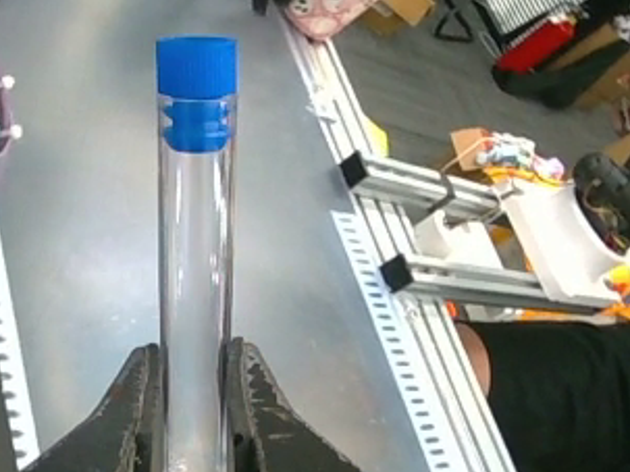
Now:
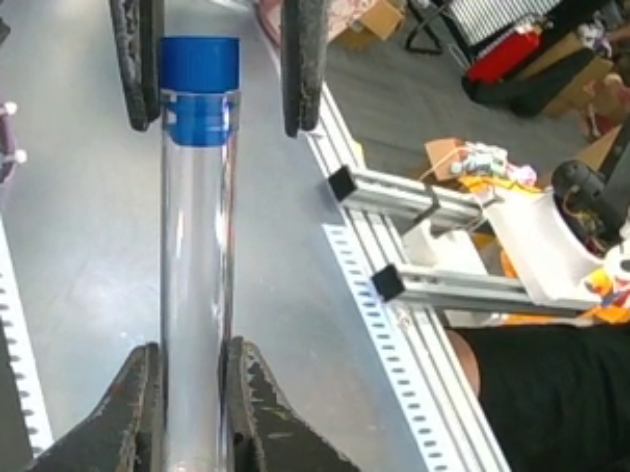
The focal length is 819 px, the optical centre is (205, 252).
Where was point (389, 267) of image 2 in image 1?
[399, 257]
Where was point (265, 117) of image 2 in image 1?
[278, 97]
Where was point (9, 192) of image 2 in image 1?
[2, 168]
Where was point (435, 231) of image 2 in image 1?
[449, 222]
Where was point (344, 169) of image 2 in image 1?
[356, 155]
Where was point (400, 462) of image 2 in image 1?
[401, 459]
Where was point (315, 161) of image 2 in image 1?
[326, 146]
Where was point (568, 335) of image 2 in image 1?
[585, 333]
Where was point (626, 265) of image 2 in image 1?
out of view
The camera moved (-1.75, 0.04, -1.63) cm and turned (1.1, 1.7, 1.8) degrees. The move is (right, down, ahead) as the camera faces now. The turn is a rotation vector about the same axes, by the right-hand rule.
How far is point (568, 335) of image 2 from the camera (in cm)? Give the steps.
Same point in image 1: (585, 333)
Lens distortion: small
Without the rotation = (585, 333) rotated by (-1.1, -1.7, -1.8) degrees = (559, 336)
Disparity in x = 559 - 568 = -9 px, too small to triangulate
Estimated depth: about 104.4 cm
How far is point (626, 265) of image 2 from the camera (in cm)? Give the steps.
Same point in image 1: out of view, so can't triangulate
Estimated depth: about 94.4 cm
